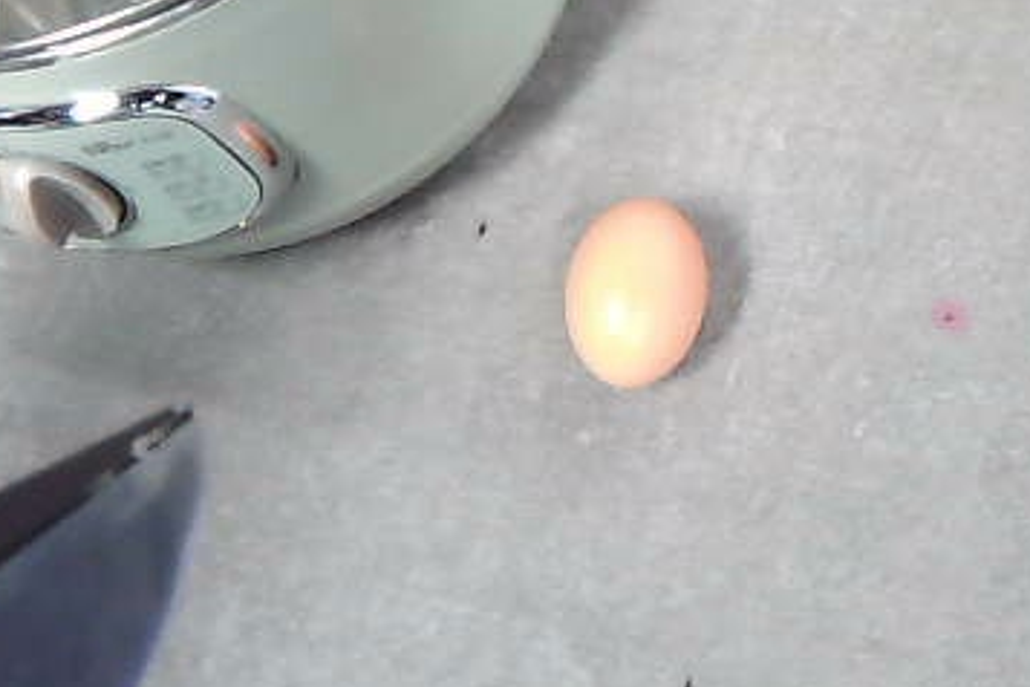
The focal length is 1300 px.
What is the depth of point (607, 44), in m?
0.466
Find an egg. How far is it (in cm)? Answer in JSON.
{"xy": [639, 281], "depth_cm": 38.2}
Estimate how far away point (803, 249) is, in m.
0.415
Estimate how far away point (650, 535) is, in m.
0.383
